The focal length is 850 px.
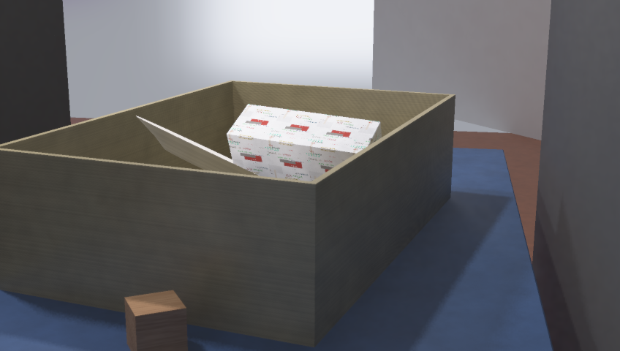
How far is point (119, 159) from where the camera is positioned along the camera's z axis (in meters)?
1.194

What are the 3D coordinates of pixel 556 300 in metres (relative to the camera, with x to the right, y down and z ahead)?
(0.408, 0.208, 1.412)

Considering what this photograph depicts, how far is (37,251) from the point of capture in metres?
0.967

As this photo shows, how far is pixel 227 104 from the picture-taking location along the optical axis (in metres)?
1.482

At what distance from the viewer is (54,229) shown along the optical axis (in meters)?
0.950

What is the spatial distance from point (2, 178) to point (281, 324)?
14.32 inches

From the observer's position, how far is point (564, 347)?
4.237 feet

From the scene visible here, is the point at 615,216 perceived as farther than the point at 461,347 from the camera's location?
Yes

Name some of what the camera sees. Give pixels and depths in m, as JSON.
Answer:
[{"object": "block", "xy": [156, 322], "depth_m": 0.818}, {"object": "box", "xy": [296, 141], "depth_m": 1.109}]

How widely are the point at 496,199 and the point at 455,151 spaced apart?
1.186ft

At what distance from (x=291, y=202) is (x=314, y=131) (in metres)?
0.305

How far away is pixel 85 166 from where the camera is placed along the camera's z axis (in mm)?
914

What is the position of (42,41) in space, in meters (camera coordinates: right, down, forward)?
(-0.550, -0.276, 1.755)

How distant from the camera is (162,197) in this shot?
88.6cm

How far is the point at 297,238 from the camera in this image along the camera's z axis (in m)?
0.836

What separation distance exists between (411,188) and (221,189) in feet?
1.225

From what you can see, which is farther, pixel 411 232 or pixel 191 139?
pixel 191 139

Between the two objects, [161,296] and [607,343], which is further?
[607,343]
